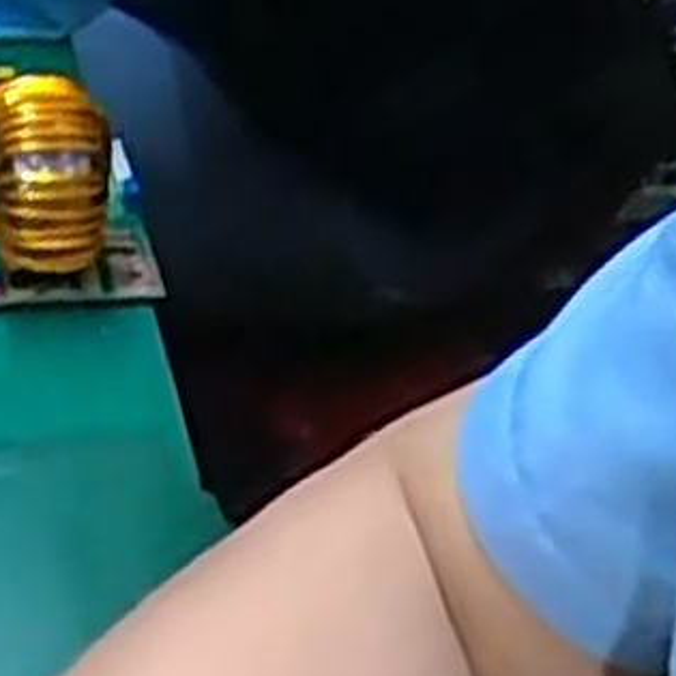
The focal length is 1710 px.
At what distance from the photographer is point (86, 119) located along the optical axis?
1.840 ft

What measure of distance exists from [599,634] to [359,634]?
0.182 ft

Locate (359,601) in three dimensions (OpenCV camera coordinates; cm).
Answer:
(0.5, 6.2, 40.9)

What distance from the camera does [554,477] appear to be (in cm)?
39.6

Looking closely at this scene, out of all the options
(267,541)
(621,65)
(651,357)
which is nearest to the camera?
(651,357)

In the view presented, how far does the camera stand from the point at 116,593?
0.483 m

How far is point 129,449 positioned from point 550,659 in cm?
15.5

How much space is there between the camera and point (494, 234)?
1024 mm

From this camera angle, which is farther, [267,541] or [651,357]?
[267,541]

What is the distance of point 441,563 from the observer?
43.0cm

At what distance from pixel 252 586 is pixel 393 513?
4.3 centimetres

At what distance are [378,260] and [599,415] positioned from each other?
62.1cm

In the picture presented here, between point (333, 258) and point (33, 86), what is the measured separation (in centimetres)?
44.9

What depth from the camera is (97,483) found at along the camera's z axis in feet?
1.693

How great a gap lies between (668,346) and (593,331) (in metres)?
0.023

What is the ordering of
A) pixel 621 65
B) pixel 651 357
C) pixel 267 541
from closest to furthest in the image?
pixel 651 357, pixel 267 541, pixel 621 65

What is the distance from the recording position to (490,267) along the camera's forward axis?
103.4cm

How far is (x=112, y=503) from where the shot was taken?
511 millimetres

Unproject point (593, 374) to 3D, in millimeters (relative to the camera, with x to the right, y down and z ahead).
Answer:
(58, 8, 397)

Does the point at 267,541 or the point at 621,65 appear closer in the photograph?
the point at 267,541

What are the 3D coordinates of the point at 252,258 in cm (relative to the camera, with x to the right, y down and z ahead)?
(-4.9, -4.5, 98.0)

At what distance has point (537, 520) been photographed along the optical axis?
0.396 m
